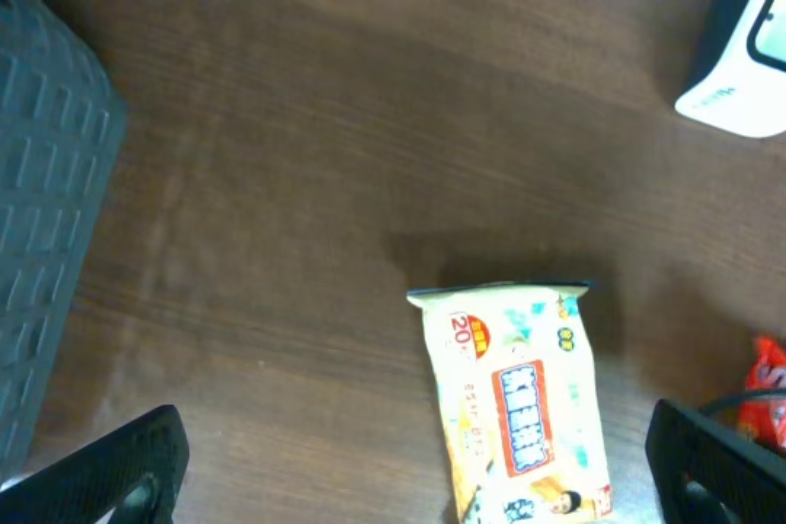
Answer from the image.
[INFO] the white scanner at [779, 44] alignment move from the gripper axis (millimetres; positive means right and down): (249, -66)
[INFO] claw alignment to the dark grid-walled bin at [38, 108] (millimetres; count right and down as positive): (-193, -38)
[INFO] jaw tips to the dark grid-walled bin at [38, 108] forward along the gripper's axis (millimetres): 176
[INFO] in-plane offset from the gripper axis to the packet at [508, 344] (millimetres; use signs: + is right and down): (64, 131)
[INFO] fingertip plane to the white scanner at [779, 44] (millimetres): 288
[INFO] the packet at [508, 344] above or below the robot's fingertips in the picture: above
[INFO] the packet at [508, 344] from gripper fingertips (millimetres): 257
